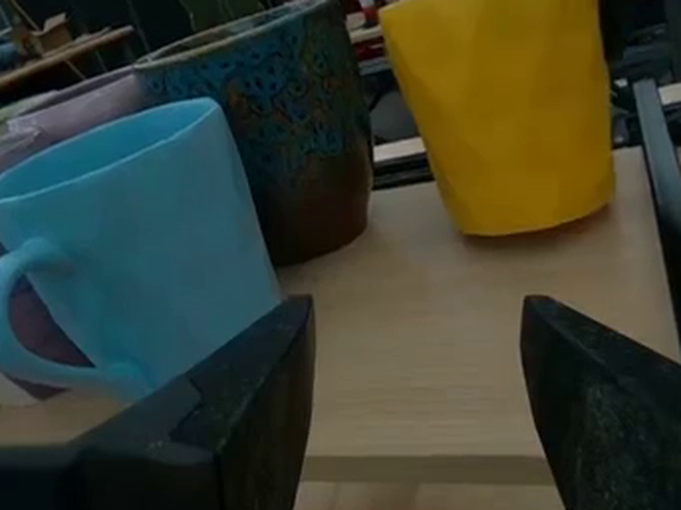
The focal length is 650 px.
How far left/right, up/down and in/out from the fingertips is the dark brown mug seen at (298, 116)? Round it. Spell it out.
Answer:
left four centimetres, up zero centimetres, forward eighteen centimetres
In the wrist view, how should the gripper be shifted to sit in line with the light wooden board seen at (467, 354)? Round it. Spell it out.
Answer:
right two centimetres, down six centimetres
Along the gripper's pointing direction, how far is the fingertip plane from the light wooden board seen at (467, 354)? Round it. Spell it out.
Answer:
nine centimetres
